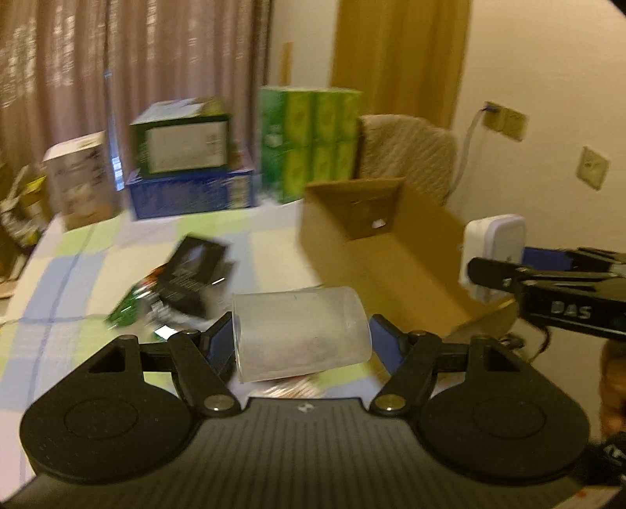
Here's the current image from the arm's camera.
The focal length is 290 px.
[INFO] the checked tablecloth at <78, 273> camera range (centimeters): 41.9
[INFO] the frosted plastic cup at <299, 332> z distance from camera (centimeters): 14.7
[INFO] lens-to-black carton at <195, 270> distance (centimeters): 40.3
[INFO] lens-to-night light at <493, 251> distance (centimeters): 17.4
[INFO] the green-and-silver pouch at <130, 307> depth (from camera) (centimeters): 35.1
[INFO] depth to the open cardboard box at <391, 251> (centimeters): 56.7
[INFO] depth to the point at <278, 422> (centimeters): 5.4
